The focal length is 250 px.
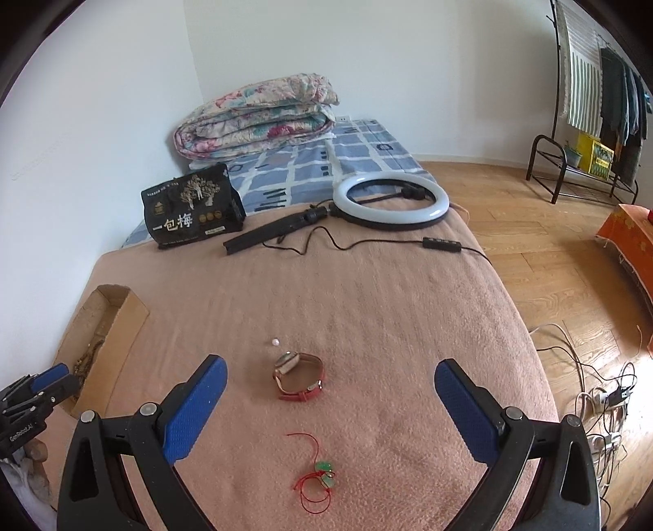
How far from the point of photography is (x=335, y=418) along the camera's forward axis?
24.1 cm

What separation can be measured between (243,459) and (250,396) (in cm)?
8.0

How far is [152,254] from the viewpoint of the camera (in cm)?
51.3

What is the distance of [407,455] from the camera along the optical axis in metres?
0.202

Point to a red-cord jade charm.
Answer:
(323, 476)

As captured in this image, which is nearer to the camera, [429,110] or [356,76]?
[356,76]

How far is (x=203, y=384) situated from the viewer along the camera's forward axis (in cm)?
8.6

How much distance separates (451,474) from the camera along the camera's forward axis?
0.175m

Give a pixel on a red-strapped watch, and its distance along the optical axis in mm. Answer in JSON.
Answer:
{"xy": [298, 378], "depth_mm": 279}

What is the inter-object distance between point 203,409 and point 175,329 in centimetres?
33.5

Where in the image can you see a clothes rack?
(592, 102)

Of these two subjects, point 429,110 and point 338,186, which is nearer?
point 338,186

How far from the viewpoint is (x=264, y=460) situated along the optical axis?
21.4cm

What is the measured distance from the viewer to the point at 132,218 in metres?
0.698

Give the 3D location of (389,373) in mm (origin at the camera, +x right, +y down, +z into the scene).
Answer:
(69, 102, 269)

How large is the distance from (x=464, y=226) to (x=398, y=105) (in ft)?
4.070

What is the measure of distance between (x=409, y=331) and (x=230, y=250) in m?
0.348

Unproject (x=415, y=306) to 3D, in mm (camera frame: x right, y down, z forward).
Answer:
(117, 31, 325)

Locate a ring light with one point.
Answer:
(390, 200)

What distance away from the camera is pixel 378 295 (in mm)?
348

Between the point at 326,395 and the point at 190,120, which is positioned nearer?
the point at 326,395
